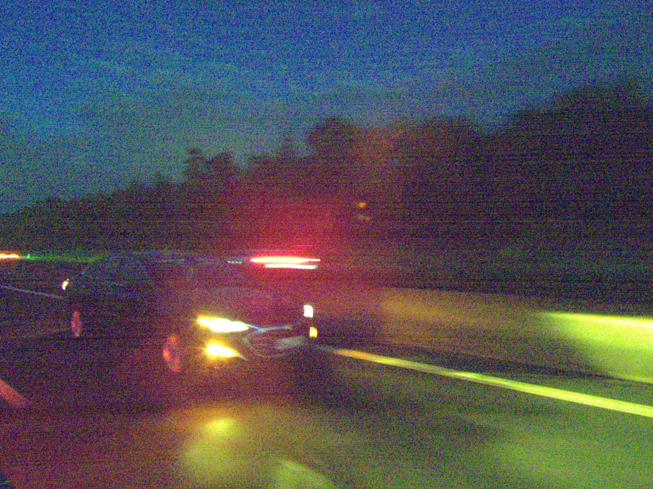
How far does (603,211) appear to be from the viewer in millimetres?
25806

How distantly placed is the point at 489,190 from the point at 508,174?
9.23ft

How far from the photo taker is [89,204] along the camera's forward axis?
6737 centimetres

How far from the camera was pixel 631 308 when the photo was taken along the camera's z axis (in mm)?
5071

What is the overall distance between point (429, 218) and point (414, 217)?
1.56 metres

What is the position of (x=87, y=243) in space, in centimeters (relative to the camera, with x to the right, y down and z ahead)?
(-4266, -20, 7012)

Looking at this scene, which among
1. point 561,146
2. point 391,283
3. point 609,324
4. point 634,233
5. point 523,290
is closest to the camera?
point 609,324

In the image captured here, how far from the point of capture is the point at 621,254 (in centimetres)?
2313

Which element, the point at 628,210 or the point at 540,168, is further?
the point at 540,168

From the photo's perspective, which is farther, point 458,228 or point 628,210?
point 458,228

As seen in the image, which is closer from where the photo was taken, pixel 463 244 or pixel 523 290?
pixel 523 290

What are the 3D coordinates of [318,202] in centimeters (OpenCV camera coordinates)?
(-81, -386, 3904)

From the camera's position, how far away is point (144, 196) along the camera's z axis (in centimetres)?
6137

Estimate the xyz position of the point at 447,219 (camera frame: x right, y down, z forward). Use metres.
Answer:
(8.31, -1.71, 29.11)

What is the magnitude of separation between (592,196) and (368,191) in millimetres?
13983

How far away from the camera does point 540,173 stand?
2938 centimetres

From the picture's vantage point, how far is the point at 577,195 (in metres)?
25.4

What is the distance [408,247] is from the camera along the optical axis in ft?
103

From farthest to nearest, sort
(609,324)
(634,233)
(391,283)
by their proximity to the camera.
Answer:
(634,233) → (391,283) → (609,324)

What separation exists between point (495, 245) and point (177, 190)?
46549 millimetres

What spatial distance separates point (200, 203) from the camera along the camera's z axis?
5236 centimetres

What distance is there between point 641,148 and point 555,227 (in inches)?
238

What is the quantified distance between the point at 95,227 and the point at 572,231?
69.7 metres
